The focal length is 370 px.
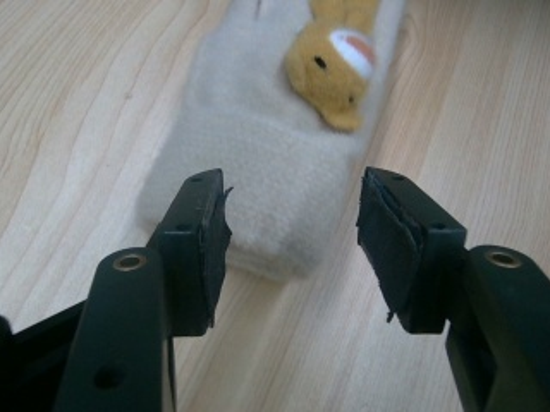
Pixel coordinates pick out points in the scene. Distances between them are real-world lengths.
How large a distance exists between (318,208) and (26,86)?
0.164m

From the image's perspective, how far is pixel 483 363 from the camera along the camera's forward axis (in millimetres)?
70

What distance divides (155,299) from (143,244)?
0.352ft

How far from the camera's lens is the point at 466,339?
74 millimetres

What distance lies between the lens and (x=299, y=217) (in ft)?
0.491

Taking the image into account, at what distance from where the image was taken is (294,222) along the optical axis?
0.149m

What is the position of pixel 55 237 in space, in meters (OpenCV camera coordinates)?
(-0.097, 0.014, 0.162)

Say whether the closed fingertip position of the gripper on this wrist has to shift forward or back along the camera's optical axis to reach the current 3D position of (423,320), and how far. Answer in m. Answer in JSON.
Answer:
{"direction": "back", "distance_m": 0.029}

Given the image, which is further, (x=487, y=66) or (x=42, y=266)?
(x=487, y=66)

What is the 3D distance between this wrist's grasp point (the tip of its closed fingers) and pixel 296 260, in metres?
0.040

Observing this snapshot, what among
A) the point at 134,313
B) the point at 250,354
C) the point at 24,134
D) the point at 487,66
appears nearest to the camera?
the point at 134,313

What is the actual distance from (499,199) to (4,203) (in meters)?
0.236

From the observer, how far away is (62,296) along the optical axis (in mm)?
153

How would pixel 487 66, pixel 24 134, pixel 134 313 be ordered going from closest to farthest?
pixel 134 313, pixel 24 134, pixel 487 66

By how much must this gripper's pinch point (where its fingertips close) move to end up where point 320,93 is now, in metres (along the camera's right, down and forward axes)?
(0.010, -0.052, 0.033)

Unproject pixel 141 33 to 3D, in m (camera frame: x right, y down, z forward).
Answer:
(-0.075, -0.098, 0.208)

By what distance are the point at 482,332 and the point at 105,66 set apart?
0.680 feet

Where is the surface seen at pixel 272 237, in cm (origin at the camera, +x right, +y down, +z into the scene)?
(-0.1, 1.2, 14.7)

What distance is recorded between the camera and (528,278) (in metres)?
0.067

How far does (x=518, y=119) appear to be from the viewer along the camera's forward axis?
0.682 feet

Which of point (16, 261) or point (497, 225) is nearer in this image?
point (16, 261)

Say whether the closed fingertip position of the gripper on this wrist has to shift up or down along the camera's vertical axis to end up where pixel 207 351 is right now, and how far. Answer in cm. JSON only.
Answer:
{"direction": "down", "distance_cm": 5.1}

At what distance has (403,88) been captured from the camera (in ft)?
0.683

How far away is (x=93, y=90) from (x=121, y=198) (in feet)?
0.213

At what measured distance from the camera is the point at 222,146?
15.7cm

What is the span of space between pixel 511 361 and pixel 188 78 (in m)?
0.189
